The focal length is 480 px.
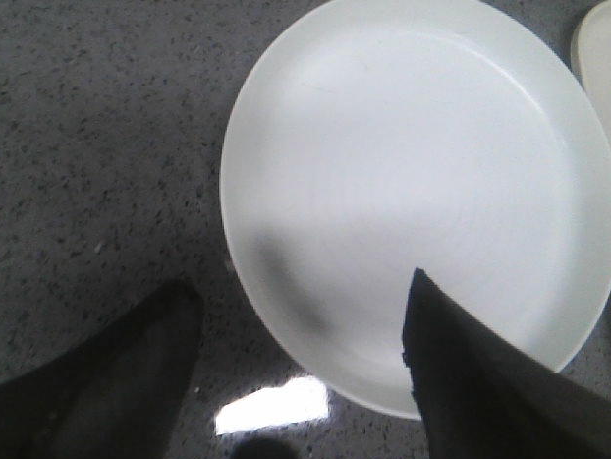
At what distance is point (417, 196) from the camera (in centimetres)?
23.1

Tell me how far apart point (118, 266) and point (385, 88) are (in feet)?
0.483

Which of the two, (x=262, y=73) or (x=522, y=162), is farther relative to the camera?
(x=522, y=162)

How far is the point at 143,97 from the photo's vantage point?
211 mm

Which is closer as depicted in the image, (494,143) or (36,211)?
(36,211)

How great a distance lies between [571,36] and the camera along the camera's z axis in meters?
0.266

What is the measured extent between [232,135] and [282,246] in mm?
53

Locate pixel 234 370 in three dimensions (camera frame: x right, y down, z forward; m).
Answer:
(-0.029, 0.058, 0.203)

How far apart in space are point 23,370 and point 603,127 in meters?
0.297

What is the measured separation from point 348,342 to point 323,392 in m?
0.023

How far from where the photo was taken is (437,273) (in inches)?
8.97

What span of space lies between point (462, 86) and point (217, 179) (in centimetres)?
13.2

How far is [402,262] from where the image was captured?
0.224m

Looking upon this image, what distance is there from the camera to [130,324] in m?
0.094

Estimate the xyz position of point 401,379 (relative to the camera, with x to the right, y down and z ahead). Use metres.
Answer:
(0.042, 0.065, 0.215)

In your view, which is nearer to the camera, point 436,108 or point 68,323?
point 68,323

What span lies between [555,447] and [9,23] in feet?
0.790

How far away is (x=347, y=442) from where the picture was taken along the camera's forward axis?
0.208m

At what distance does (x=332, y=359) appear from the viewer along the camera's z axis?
0.663ft

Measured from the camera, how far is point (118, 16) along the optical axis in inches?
8.41

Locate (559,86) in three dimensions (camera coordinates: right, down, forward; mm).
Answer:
(133, -75, 251)
